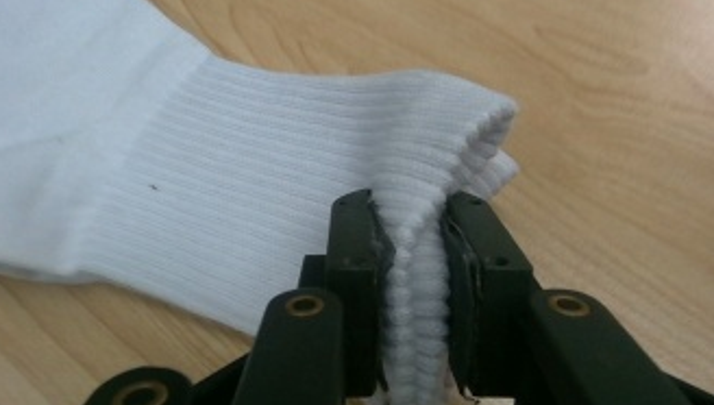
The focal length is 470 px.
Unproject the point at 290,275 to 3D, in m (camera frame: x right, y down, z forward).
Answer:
(-0.014, 0.015, 0.100)

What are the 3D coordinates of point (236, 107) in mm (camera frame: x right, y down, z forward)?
(-34, -26, 133)

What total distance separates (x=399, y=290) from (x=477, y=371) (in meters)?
0.019

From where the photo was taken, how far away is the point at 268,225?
0.357ft

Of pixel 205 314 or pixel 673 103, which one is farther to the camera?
pixel 673 103

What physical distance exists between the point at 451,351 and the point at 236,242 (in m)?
0.053

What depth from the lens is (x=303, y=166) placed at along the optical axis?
117mm

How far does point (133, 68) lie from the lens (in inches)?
5.75

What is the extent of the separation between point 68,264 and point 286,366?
7.4 centimetres

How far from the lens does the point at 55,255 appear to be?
10.7cm

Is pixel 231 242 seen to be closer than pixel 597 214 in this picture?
Yes

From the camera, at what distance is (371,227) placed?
87mm

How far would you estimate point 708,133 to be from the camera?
0.445ft

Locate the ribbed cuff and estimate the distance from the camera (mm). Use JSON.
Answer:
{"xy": [416, 301], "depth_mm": 85}

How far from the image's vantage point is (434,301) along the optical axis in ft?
0.277

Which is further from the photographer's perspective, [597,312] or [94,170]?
[94,170]

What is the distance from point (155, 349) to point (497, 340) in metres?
0.090

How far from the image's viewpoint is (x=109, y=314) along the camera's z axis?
0.411 feet
